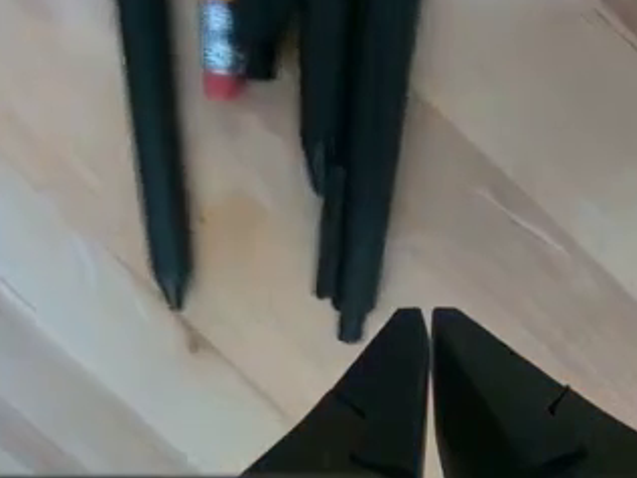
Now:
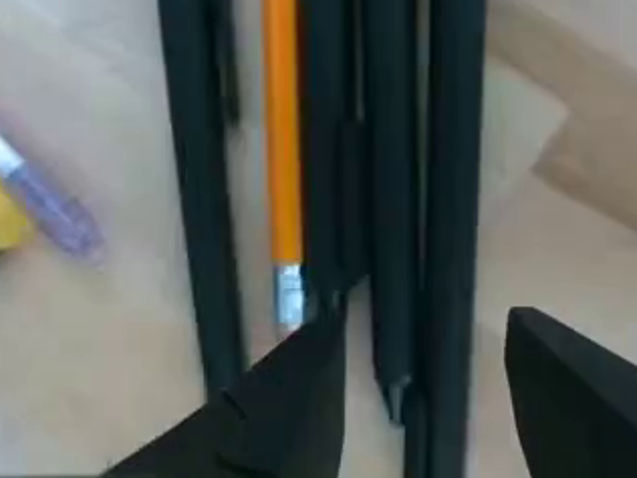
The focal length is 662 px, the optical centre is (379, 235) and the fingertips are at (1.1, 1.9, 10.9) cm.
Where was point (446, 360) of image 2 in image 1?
[371, 134]
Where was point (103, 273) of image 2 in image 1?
out of view
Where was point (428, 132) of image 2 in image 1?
out of view
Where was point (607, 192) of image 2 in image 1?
out of view
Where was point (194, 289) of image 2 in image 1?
[121, 15]
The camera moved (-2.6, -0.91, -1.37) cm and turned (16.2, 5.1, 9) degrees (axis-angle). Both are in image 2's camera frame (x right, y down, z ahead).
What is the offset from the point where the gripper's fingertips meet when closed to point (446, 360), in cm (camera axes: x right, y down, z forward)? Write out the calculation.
Same point in image 1: (371, 134)
Lens distortion: small
Without the rotation = (371, 134) rotated by (-16.2, -5.1, -9) degrees = (311, 329)
Shift in x = 311 - 446 = -135 px
Pixels from centre = 311 - 379 = -68 px
Depth = (focal length * move right - pixels from centre * move ahead) / shift = (662 * (-2.6) - (-68) * (-1.37)) / (-135) = (-1721.2 - 93.16) / (-135) = -1814.36 / (-135) = 13.4 cm
Right of the camera = (x - centre x) * depth / focal length = (446 - 379) * 13.4 / 662 = 1.4 cm
Down from the camera = (y - centre y) * depth / focal length = (360 - 235) * 13.4 / 662 = 2.5 cm
Offset = (right, down, depth) - fingertips = (1.4, 2.5, 13.4) - (1.1, 1.9, 10.9) = (0.3, 0.6, 2.5) cm
Would the fingertips close on that exact spot? no
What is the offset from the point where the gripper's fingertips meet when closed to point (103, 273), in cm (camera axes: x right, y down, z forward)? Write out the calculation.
Same point in image 1: out of view, so can't triangulate
Depth by eye ≈ 15.6 cm
Right of the camera = (x - centre x) * depth / focal length = (103 - 379) * 15.6 / 662 = -6.5 cm
Down from the camera = (y - centre y) * depth / focal length = (273 - 235) * 15.6 / 662 = 0.9 cm
Offset = (right, down, depth) - fingertips = (-6.5, 0.9, 15.6) - (1.1, 1.9, 10.9) = (-7.6, -1.0, 4.7) cm
Would the fingertips close on that exact spot? no
